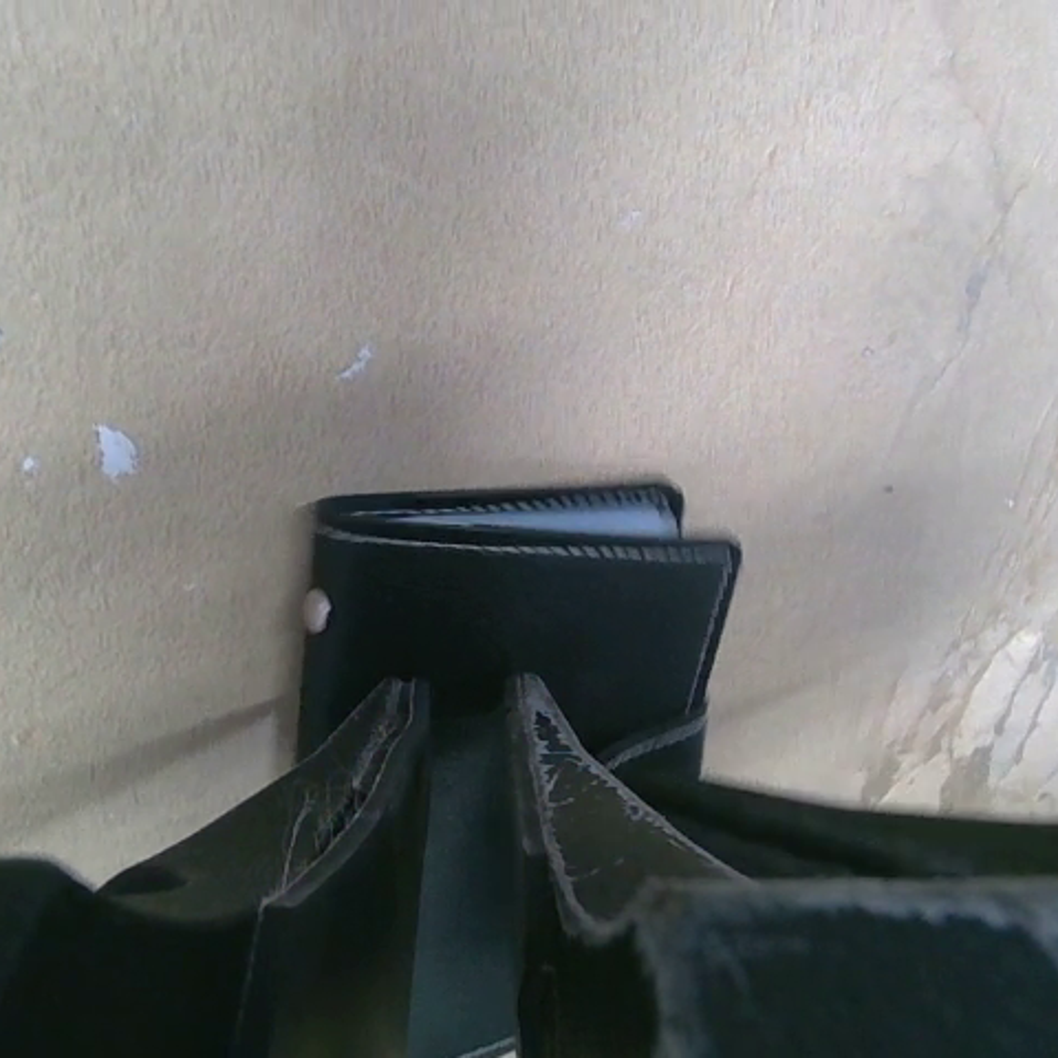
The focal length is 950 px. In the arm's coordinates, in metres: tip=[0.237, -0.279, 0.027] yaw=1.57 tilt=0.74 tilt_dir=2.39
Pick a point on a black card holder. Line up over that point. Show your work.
Black card holder: at (549, 583)
Where the gripper would land: (442, 680)
Error right in the picture ≈ 0.020 m
Error up in the picture ≈ 0.013 m
Picture right, in the arm's axes = (cos(yaw), sin(yaw)) = (cos(1.57), sin(1.57)) = (0.001, 1.000)
Picture up, in the arm's axes = (-sin(yaw), cos(yaw)) = (-1.000, 0.001)
Move = error right · picture right + error up · picture up = 0.020 · (0.001, 1.000) + 0.013 · (-1.000, 0.001) = (-0.013, 0.020) m
Target = tip + move = (0.237, -0.279) + (-0.013, 0.020) = (0.224, -0.259) m
Distance to move = √((-0.013)² + 0.020²) = 0.024 m
Lined up before the move (within 0.02 m)? 0.024 ≥ 0.02, so no
